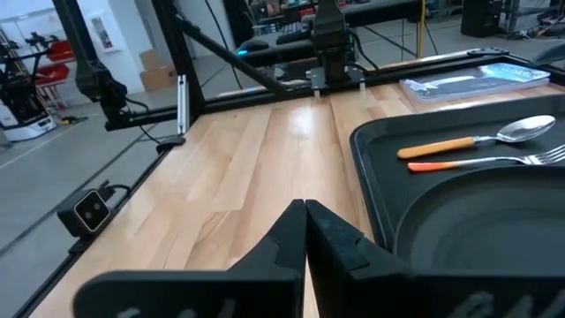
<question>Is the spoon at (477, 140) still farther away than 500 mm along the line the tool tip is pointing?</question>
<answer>No.</answer>
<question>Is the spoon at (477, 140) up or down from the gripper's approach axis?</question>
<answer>Down.</answer>
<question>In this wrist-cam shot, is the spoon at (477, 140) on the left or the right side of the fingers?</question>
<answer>Right.</answer>
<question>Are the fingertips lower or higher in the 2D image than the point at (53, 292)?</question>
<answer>Higher.</answer>
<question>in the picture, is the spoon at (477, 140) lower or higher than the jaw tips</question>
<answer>Higher.</answer>
